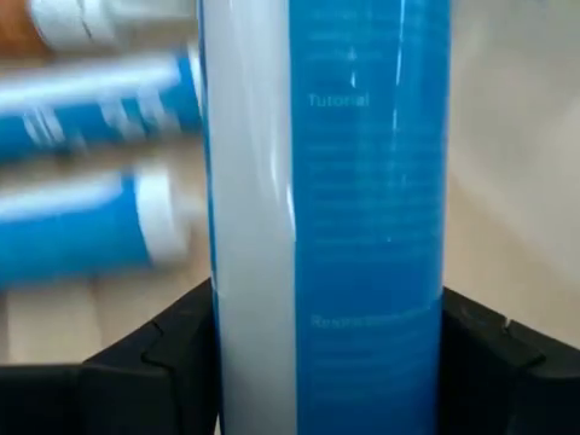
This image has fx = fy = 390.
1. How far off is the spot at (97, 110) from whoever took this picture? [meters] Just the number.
0.240
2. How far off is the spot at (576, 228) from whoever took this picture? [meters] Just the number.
0.236
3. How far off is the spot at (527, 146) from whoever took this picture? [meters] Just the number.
0.274
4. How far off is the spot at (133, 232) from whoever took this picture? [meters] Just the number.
0.196
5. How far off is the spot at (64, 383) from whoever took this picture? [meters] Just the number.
0.034
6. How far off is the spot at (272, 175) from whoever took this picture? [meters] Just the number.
0.063
